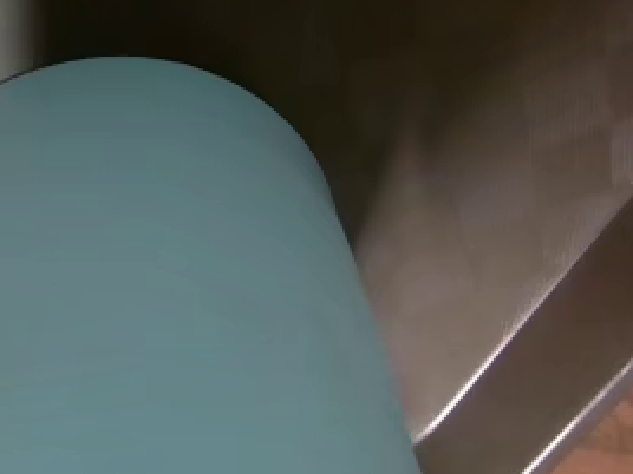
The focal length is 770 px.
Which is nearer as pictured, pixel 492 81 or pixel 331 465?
pixel 331 465

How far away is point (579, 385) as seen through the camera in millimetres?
149

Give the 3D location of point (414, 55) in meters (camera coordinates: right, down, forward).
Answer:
(0.013, -0.027, 0.121)

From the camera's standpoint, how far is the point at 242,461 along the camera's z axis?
6.4 centimetres

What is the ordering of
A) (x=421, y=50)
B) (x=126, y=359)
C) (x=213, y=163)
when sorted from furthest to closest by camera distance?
(x=421, y=50)
(x=213, y=163)
(x=126, y=359)

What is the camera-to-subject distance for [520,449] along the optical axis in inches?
6.07

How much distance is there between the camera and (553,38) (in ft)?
0.41

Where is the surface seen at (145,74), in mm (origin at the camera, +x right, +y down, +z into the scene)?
(-24, -22, 105)

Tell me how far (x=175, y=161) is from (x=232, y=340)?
26mm

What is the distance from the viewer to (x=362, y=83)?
121mm

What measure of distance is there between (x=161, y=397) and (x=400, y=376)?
9.4 cm

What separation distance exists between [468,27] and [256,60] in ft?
0.10

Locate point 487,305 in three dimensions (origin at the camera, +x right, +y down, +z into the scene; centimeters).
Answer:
(3.0, 1.3, 14.9)

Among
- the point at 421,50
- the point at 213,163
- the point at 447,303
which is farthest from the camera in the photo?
the point at 447,303

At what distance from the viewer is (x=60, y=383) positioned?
6.5 centimetres

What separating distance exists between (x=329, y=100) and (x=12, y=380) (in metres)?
0.07

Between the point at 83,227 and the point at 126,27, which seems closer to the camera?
the point at 83,227

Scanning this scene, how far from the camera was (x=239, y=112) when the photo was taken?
10.7cm

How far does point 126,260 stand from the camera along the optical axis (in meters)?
0.08

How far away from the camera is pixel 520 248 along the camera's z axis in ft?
0.47

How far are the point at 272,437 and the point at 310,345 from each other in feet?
0.05

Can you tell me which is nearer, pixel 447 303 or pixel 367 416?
pixel 367 416

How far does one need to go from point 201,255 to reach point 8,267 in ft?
0.07
